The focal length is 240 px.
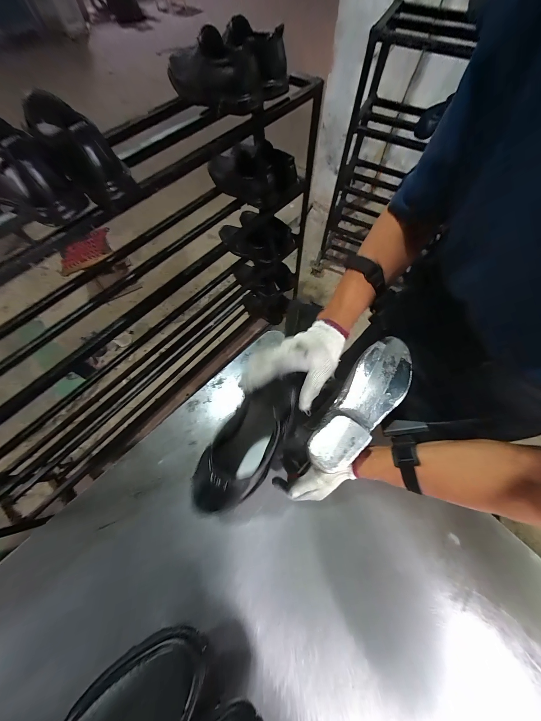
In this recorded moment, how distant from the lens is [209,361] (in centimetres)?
137.3

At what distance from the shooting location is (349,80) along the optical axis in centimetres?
114.2

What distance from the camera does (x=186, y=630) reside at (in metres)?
0.284

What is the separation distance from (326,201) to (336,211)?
0.301 meters

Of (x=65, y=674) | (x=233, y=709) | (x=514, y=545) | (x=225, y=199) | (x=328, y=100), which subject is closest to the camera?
(x=233, y=709)

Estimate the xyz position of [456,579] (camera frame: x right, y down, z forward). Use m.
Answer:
(0.343, 0.403, 0.433)

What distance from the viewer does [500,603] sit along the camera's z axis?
421 millimetres

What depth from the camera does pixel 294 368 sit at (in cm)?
34.0

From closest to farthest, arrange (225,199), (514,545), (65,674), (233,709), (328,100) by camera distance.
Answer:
(233,709) < (65,674) < (514,545) < (225,199) < (328,100)

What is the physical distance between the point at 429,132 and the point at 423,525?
1.319 m

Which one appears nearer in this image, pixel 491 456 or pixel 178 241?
pixel 491 456

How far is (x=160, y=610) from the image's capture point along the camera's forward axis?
1.322 feet

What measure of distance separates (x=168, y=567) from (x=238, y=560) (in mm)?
129

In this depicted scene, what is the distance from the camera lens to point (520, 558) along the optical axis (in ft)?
1.462

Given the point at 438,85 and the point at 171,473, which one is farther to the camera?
the point at 438,85

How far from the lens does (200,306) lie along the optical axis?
3.599 feet

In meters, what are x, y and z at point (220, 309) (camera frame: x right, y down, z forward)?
(-0.246, -0.248, 1.153)

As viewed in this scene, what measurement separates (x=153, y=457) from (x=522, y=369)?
0.707 metres

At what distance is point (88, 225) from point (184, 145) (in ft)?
1.009

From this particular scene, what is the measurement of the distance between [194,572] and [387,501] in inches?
15.73

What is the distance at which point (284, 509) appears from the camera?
1.592 ft

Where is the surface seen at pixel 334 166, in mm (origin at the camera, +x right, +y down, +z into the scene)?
(384, -1173, 1420)

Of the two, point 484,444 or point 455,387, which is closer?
point 484,444
